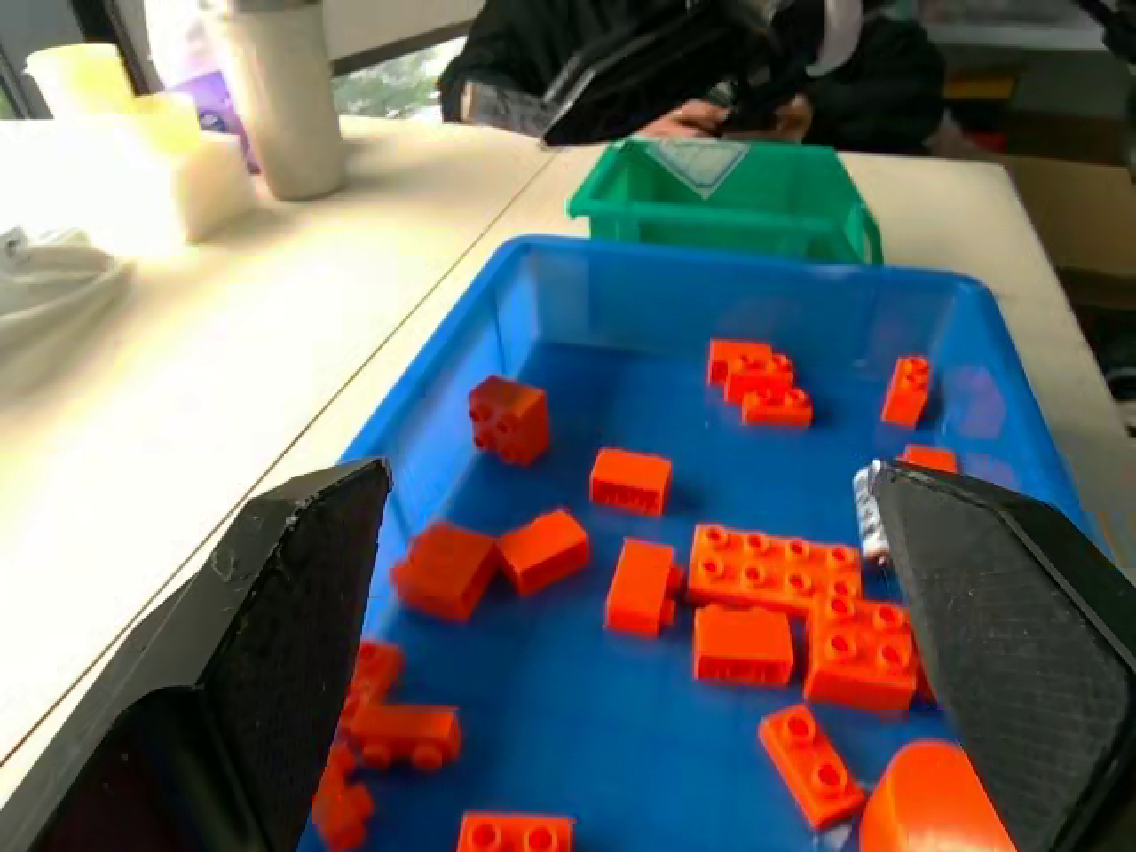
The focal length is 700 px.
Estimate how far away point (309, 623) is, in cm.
7.1
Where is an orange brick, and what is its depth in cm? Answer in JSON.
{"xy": [742, 646], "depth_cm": 21.5}
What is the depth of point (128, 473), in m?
0.311
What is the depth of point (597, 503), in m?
0.281
